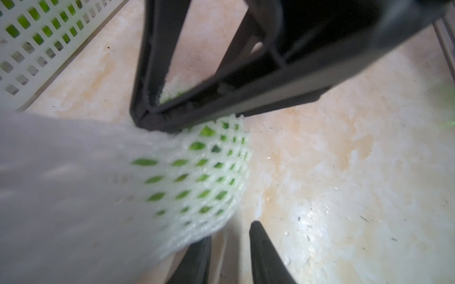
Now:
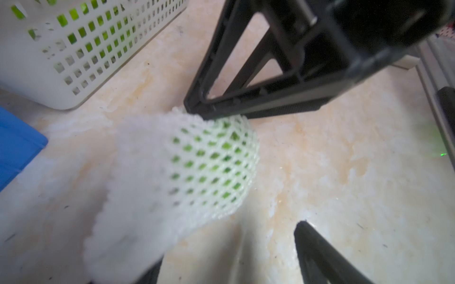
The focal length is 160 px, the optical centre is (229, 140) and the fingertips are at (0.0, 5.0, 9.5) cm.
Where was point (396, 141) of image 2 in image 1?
[406, 111]
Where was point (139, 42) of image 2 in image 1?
[92, 21]
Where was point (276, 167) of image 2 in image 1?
[263, 157]
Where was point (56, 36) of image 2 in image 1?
out of view
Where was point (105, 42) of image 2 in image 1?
[38, 24]
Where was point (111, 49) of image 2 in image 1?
[52, 32]
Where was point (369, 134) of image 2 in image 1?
[375, 106]
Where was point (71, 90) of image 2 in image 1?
[5, 89]
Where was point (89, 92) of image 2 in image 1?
[35, 89]
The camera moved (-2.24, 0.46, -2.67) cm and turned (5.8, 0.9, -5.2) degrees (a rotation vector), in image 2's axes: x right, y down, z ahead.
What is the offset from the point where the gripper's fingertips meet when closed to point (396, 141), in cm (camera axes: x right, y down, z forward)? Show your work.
Match in image 1: (406, 111)
Lens distortion: small
With the camera's turn undone = (406, 111) rotated by (-5.8, -0.9, 5.2) degrees = (400, 143)
Disparity in x = 400 - 396 = 4 px, too small to triangulate
Depth ≈ 19.3 cm
Right of the camera = (x - centre x) * depth / focal length = (396 - 229) * 19.3 / 160 = 20.1 cm
Down from the camera = (y - centre y) * depth / focal length = (141 - 140) * 19.3 / 160 = 0.1 cm
From the fingertips = (right, down, depth) - fingertips = (20.1, 0.1, 19.3) - (0.0, 5.0, 9.5) = (20.1, -4.9, 9.8) cm
Between the fingers? no
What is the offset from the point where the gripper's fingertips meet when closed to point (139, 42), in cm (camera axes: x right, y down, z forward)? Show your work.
Match in image 1: (92, 21)
Lens distortion: small
With the camera's turn undone = (92, 21) rotated by (-5.8, -0.9, 5.2) degrees = (107, 32)
Disparity in x = 107 - 139 = -32 px
Pixels from centre = 107 - 229 = -122 px
Depth = (focal length * move right - pixels from centre * move ahead) / disparity = (160 * (-2.24) - (-122) * (-2.67)) / (-32) = (-358.4 - 325.74) / (-32) = -684.14 / (-32) = 21.4 cm
Right of the camera ≈ -12.2 cm
Down from the camera ≈ -12.3 cm
From the fingertips = (right, down, depth) - fingertips = (-12.2, -12.3, 21.4) - (0.0, 5.0, 9.5) = (-12.2, -17.3, 11.9) cm
Between the fingers? no
